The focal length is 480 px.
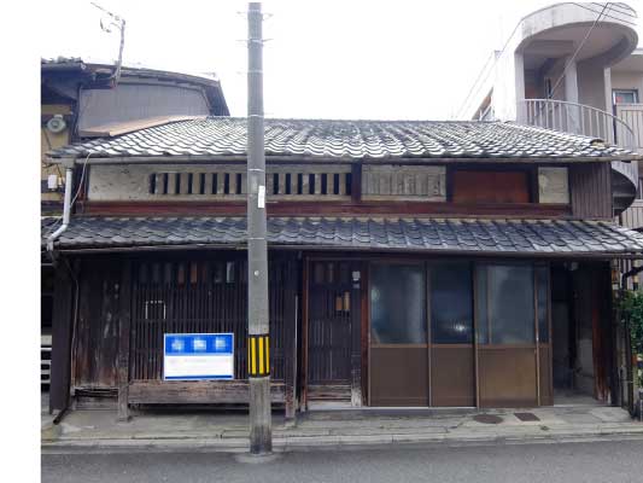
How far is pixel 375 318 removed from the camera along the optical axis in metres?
9.08

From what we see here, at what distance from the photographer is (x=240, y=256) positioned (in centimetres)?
899

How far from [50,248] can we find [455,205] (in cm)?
707

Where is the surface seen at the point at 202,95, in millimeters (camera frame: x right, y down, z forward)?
(-3978, -4872, 16491)

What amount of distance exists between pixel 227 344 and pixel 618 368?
7.32 metres

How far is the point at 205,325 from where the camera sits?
8.85 metres

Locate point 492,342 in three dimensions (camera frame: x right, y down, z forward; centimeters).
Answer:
(325, 192, 890)

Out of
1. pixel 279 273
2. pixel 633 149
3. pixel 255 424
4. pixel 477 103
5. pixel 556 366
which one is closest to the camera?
pixel 255 424

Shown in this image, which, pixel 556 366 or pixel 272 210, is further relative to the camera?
pixel 556 366

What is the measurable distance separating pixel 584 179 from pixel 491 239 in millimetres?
2704

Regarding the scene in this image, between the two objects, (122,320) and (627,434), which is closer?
(627,434)

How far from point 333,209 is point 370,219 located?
75 centimetres

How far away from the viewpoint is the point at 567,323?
36.1 ft

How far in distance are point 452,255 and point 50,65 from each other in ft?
32.2

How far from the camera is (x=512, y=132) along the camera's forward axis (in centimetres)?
1215

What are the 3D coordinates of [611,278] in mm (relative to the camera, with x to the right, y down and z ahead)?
(5611, 715, 8906)

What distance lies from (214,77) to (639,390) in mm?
14847

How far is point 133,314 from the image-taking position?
8922mm

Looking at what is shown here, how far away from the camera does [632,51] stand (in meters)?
15.1

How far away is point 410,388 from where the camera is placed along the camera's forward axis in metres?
8.91

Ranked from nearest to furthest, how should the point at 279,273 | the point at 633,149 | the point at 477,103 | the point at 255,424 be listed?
1. the point at 255,424
2. the point at 279,273
3. the point at 633,149
4. the point at 477,103

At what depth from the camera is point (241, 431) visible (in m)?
7.98

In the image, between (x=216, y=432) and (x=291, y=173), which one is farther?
(x=291, y=173)
